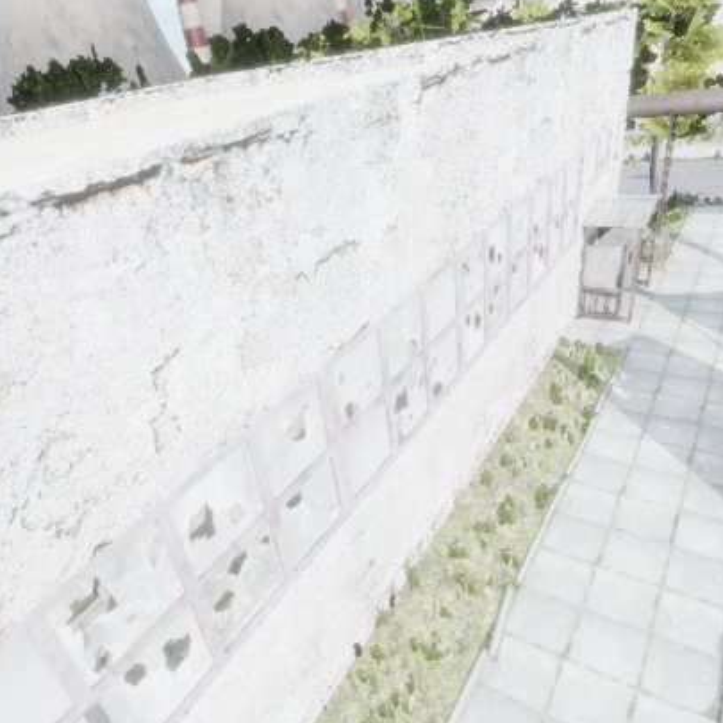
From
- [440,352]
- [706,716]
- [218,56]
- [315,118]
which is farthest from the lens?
[218,56]

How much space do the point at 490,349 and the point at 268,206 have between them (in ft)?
24.3

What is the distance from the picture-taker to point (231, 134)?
5.09m

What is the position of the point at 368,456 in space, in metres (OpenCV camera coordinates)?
(0.14, 2.25, 13.41)

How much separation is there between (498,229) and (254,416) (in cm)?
1920

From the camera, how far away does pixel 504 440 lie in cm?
1354

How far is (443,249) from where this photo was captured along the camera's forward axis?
926 centimetres

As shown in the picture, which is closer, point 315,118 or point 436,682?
point 315,118

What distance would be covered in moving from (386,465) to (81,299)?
5.78 m

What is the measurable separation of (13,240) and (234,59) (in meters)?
38.6

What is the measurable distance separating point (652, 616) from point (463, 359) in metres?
5.19

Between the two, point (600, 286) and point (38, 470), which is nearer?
point (38, 470)

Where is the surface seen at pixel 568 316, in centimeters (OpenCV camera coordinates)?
(613, -130, 1756)

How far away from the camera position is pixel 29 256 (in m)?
3.72

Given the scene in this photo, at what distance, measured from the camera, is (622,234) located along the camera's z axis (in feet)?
62.3

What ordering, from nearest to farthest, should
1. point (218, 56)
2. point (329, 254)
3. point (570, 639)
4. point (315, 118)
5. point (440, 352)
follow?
point (315, 118)
point (329, 254)
point (570, 639)
point (440, 352)
point (218, 56)

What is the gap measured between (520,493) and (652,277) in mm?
12116

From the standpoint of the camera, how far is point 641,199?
56.8 ft

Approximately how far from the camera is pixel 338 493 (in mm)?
7828

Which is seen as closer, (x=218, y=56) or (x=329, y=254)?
(x=329, y=254)

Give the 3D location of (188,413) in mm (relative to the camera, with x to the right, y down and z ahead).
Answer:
(-1604, 482, 5150)

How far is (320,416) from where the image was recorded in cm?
725

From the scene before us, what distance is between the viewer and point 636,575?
9.91 metres
